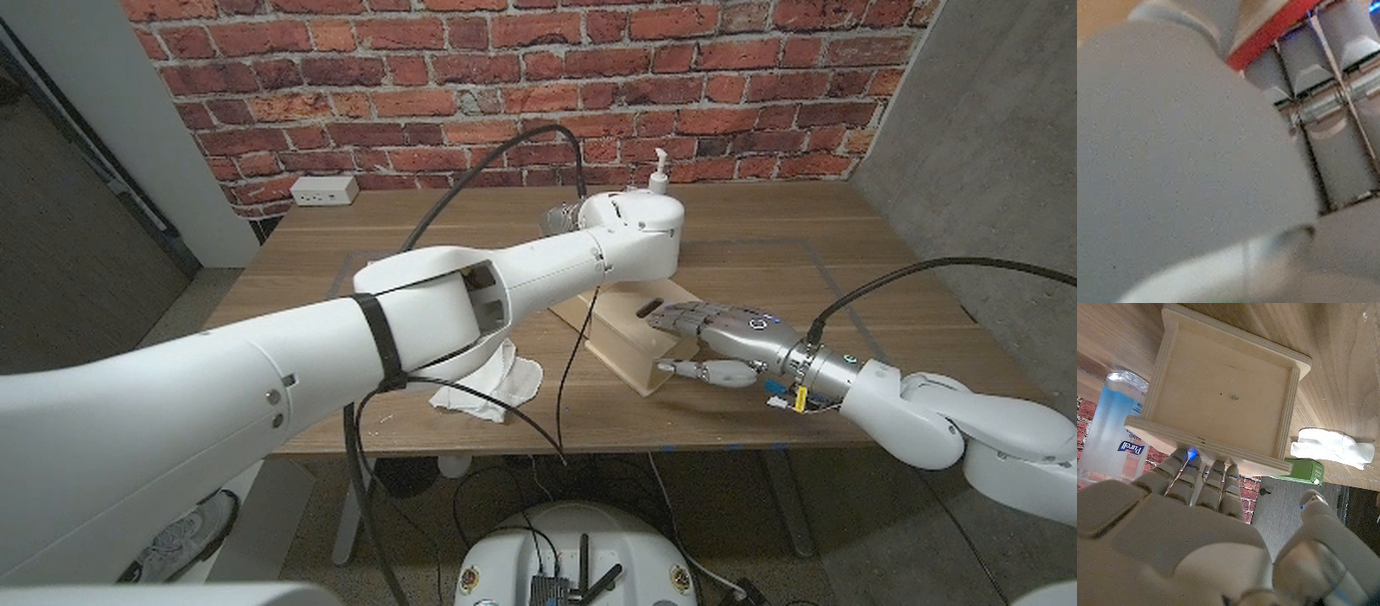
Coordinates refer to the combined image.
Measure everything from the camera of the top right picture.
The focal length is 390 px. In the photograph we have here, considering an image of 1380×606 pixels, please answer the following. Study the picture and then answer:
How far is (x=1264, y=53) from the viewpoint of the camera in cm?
12.7

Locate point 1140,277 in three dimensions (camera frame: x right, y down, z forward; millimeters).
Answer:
(-9, 13, 48)

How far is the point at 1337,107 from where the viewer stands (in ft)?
0.350

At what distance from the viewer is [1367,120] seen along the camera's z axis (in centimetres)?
10.0

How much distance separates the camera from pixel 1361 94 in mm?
103

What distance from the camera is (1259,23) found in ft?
0.385

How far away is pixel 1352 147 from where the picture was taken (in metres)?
0.100

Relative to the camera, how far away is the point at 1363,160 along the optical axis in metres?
0.097

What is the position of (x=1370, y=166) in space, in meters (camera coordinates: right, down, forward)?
(0.037, 0.004, 0.096)

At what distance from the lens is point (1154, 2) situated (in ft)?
0.270

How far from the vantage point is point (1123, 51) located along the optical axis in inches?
2.52

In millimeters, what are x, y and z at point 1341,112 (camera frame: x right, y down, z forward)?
(32, -10, 106)

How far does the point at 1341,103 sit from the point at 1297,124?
0.014 m
